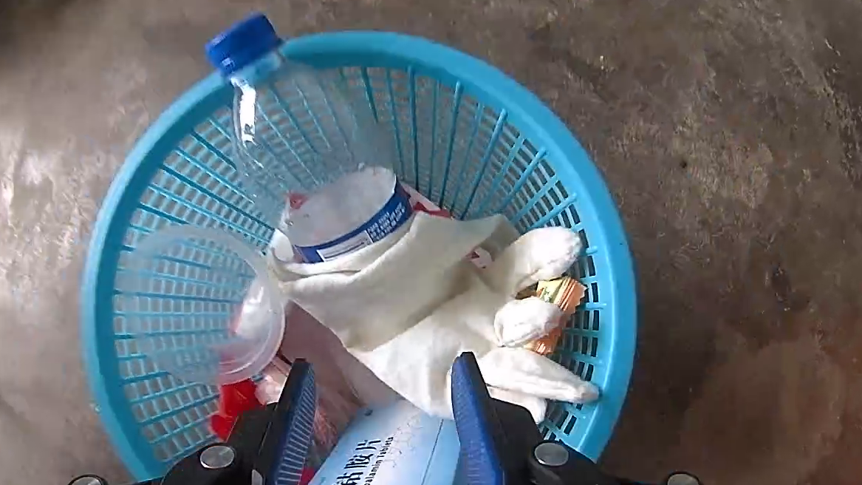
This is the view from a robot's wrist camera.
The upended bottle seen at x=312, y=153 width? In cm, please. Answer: 6.4 centimeters
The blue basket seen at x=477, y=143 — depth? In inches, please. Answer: 8.6 inches
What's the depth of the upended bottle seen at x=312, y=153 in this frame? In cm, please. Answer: 19.0 centimeters
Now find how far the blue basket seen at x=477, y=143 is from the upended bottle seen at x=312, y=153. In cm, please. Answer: 8.3 centimeters
